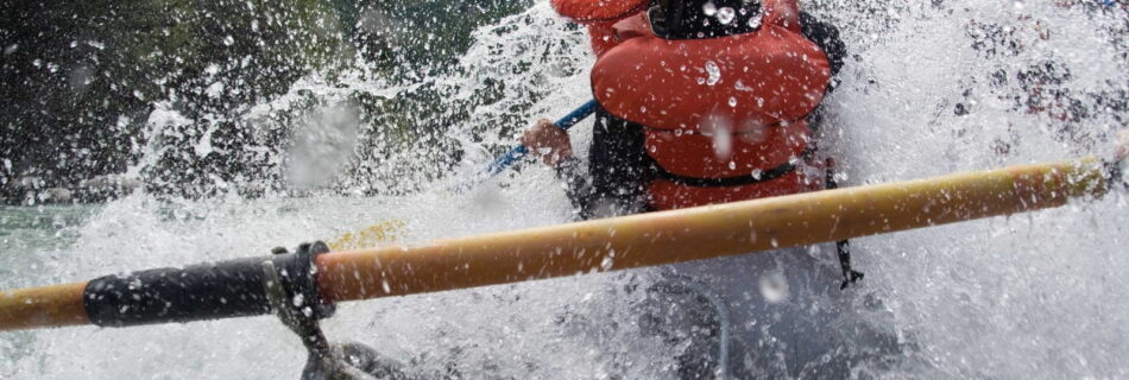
How far should the jaws open to grab the black paddle grip? Give it in centimetres. No need to be exact. Leave out the unit.
6
Is the yellow paddle shaft at (704, 230) more than 10 cm wide, edge to edge? True or false?
false
Give me the direct distance from the black paddle grip at (205, 290) to the yellow paddle shaft at (704, 230). Give it in centimetres. No need to be exact. Leave out the unit.
54
